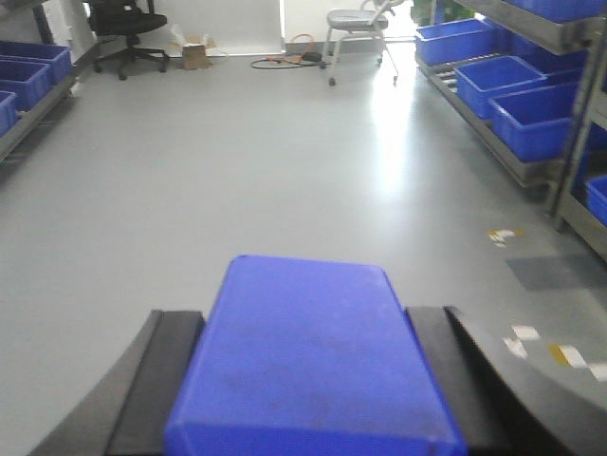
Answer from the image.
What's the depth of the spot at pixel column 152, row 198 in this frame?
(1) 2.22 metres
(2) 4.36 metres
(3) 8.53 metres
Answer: 1
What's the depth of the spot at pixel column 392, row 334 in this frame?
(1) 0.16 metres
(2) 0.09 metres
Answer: 2
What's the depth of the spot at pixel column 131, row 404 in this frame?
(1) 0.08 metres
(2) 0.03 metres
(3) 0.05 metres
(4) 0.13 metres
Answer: 1
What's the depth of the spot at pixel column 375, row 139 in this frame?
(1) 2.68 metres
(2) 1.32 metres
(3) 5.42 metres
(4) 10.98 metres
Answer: 1
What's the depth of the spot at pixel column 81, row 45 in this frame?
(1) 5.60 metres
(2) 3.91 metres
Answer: 2
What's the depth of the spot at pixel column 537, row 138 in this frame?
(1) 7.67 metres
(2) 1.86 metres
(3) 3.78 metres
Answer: 2
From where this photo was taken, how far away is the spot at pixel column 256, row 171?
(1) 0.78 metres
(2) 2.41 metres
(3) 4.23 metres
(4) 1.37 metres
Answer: 2
